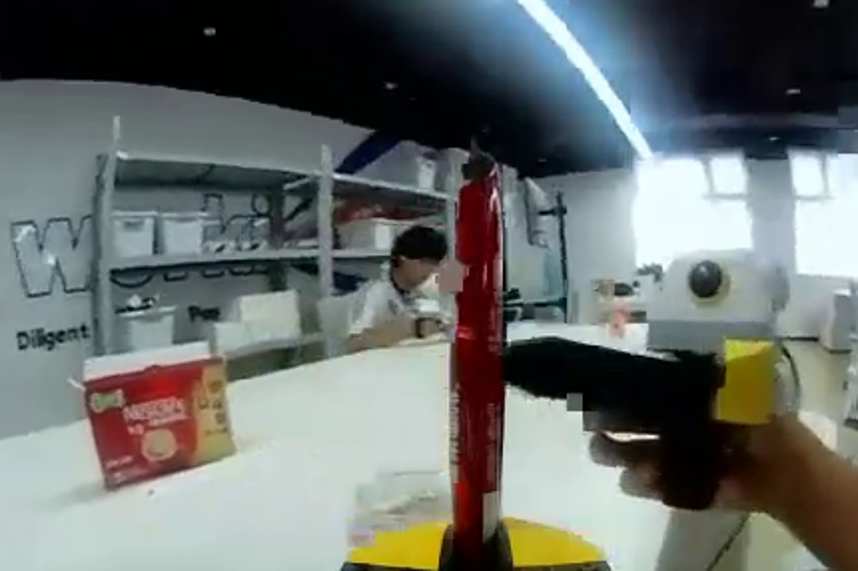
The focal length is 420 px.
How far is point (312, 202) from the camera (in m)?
3.029
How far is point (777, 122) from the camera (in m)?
3.574
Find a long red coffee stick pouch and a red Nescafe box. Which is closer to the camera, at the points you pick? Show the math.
Long red coffee stick pouch: pixel (477, 228), depth ≈ 10.9 cm
Red Nescafe box: pixel (154, 412), depth ≈ 47.1 cm
Compare the depths: 10.9 < 47.1
Answer: long red coffee stick pouch
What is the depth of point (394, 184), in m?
3.273
